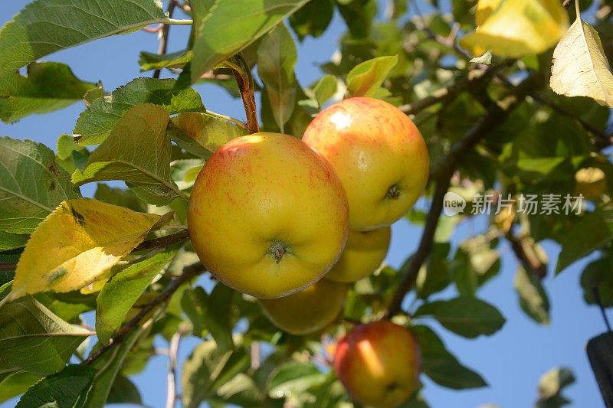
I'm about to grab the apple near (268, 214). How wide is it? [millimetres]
73 millimetres
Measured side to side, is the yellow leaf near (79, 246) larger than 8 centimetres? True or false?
False
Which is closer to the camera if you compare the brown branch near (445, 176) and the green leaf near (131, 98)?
The green leaf
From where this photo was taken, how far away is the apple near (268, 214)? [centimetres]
40.1 centimetres
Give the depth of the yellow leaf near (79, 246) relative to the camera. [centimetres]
40.4 centimetres
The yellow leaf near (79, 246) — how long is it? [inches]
3.2 inches
